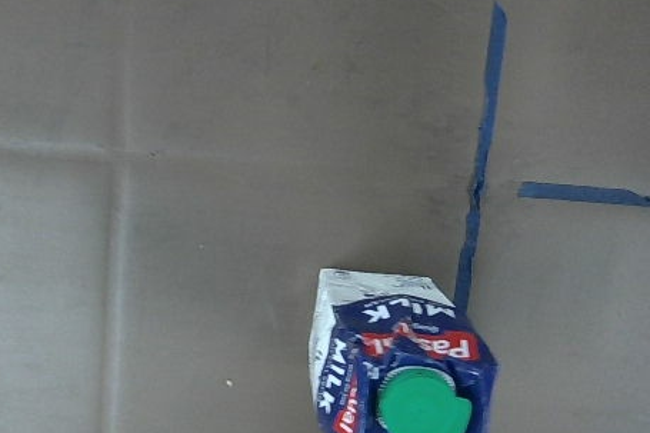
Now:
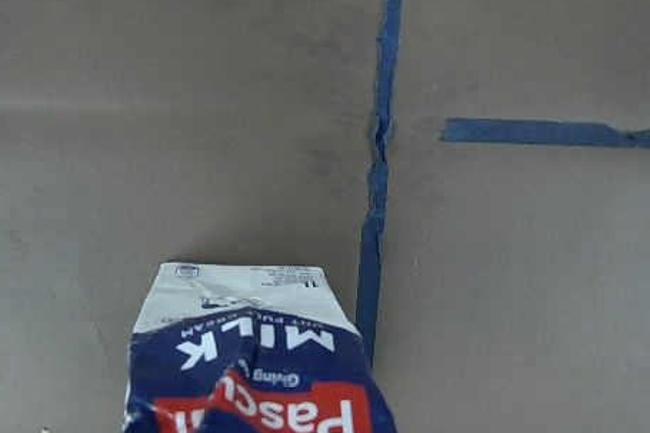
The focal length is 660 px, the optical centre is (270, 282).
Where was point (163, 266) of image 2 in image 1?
[323, 271]
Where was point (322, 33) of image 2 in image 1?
[441, 122]
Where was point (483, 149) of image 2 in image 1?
[546, 203]
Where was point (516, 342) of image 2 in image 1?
[562, 337]
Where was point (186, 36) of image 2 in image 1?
[351, 120]
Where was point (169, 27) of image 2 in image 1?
[341, 114]
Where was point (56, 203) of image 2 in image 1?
[254, 225]
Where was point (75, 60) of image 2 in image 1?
[277, 133]
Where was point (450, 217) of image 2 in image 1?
[521, 248]
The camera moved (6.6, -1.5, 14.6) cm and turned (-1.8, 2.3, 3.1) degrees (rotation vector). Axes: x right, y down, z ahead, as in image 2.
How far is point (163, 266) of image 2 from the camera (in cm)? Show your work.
Same point in image 1: (323, 271)
Lens distortion: small
With the camera's turn undone = (323, 271) rotated by (1.8, -2.3, -3.1) degrees = (295, 248)
Disparity in x = 295 - 163 = 132 px
Pixels from centre = 295 - 270 = 25 px
Depth = (focal length * move right - pixels from centre * move ahead) / disparity = (660 * 6.6 - 25 * 14.6) / 132 = (4356 - 365) / 132 = 3991 / 132 = 30.2 cm
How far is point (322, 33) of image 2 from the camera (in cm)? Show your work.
Same point in image 1: (441, 122)
Lens distortion: small
With the camera's turn undone = (441, 122) rotated by (1.8, -2.3, -3.1) degrees = (405, 93)
Disparity in x = 405 - 322 = 83 px
Pixels from centre = 405 - 270 = 135 px
Depth = (focal length * move right - pixels from centre * move ahead) / disparity = (660 * 6.6 - 135 * 14.6) / 83 = (4356 - 1971) / 83 = 2385 / 83 = 28.7 cm
